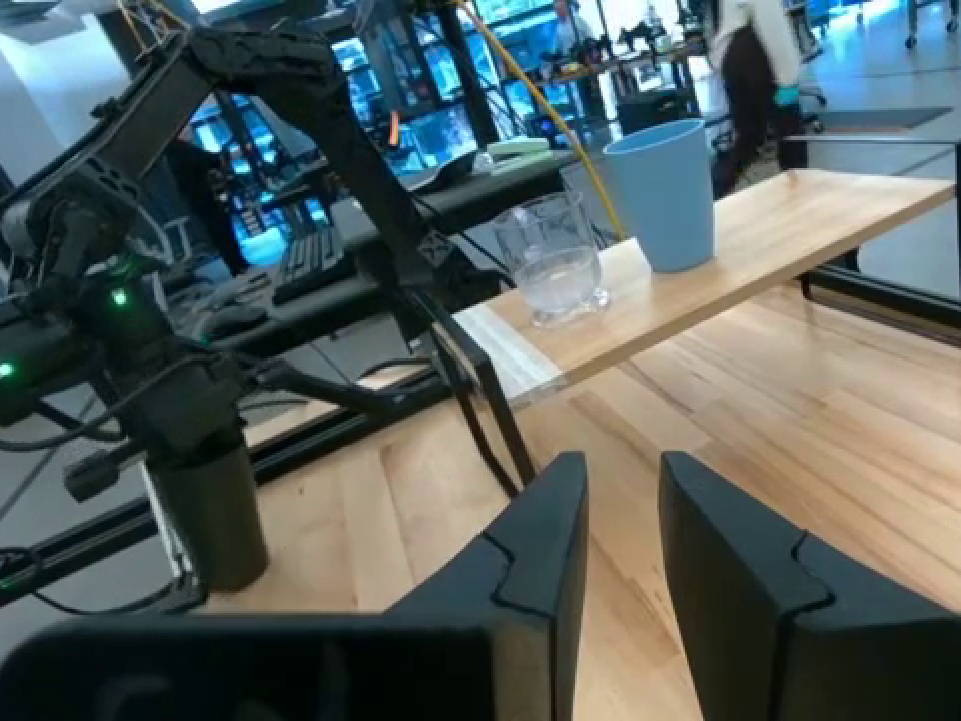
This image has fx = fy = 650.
Prompt: For alignment with the blue cup, what lateral step should the arm take? No need to be exact.
Response: 5 centimeters right

Prompt: From where this photo was taken, how far away is the blue cup? No need to be exact.
Response: 47 centimeters

Prompt: need the TCP aimed at the blue cup, camera frame up or down?
Response: up

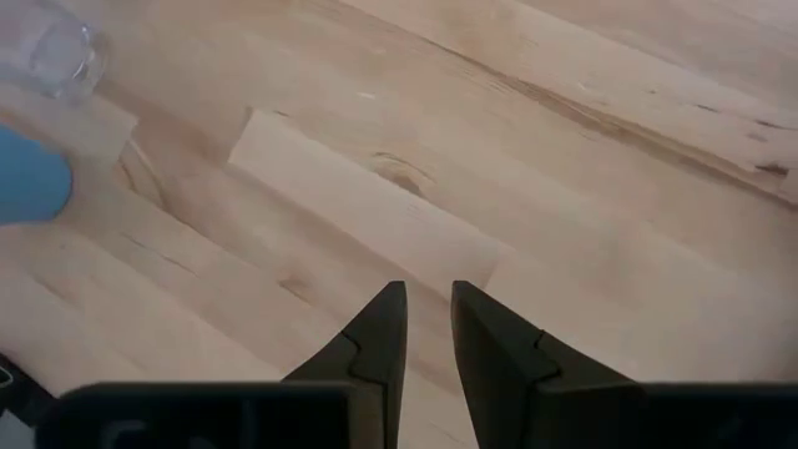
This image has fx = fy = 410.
Prompt: For alignment with the blue cup, what lateral step should the arm take? No need to be exact.
Response: 25 centimeters left

Prompt: From where this photo was taken, how far away is the blue cup? No need to be exact.
Response: 27 centimeters

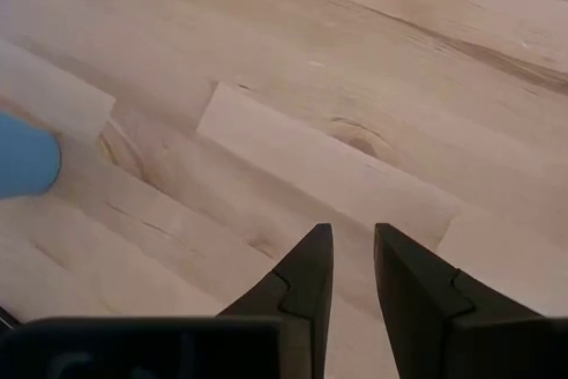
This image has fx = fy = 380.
Prompt: For alignment with the blue cup, what lateral step should the arm take? No need to be exact.
Response: 23 centimeters left

Prompt: From where this photo was taken, how far away is the blue cup? No need to be exact.
Response: 26 centimeters

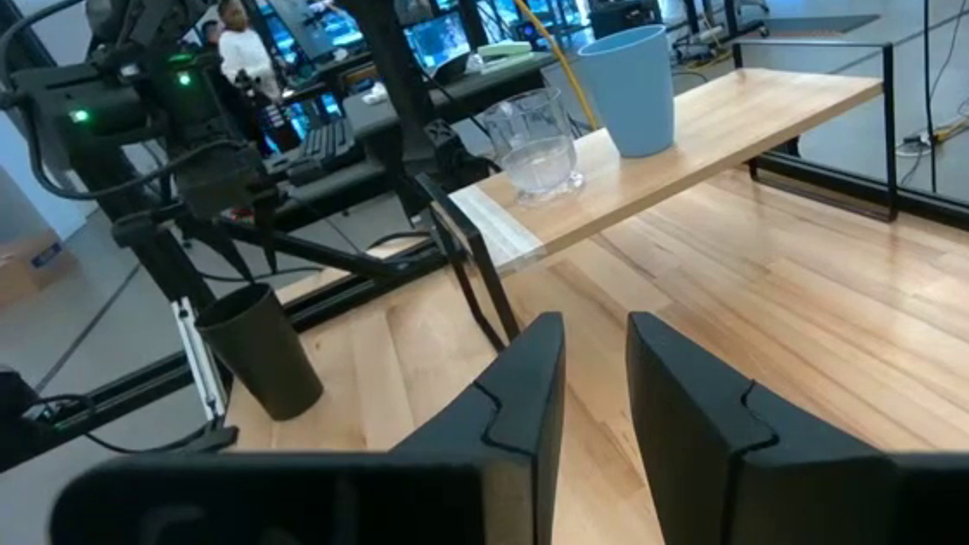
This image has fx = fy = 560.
Prompt: For alignment with the blue cup, what lateral step should the arm take? No need to be exact.
Response: 5 centimeters right

Prompt: From where this photo was taken, how far away is the blue cup? No need to be exact.
Response: 47 centimeters

